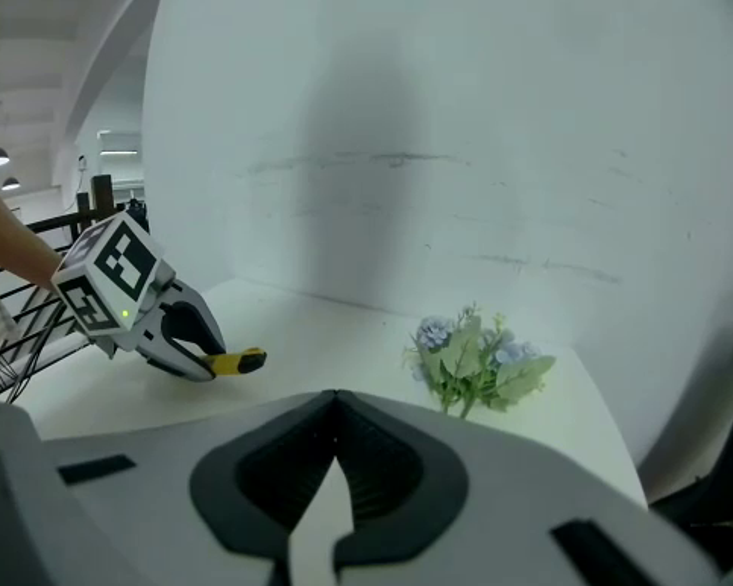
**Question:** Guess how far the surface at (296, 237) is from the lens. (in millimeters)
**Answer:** about 468 mm

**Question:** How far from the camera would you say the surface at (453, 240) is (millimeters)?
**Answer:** about 374 mm

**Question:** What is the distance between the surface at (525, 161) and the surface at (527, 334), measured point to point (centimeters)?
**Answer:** about 29.3 cm

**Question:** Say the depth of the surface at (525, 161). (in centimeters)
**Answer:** about 29.3 cm

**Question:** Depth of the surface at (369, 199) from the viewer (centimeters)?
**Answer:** about 39.3 cm

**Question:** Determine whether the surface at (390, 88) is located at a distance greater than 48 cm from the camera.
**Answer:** nope

